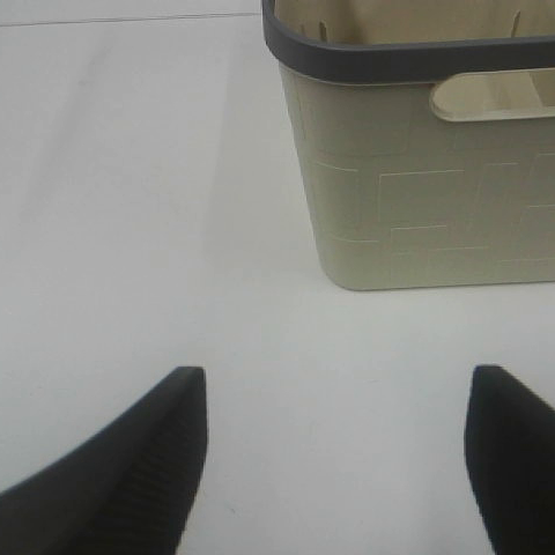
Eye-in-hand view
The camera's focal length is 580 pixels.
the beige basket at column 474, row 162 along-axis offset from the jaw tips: 20 cm.
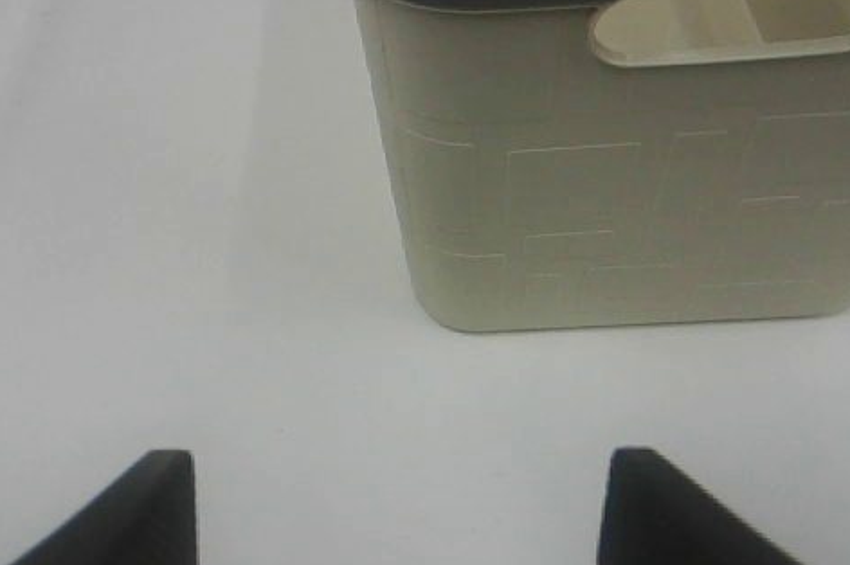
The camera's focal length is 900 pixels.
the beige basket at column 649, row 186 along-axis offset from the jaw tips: 22 cm.
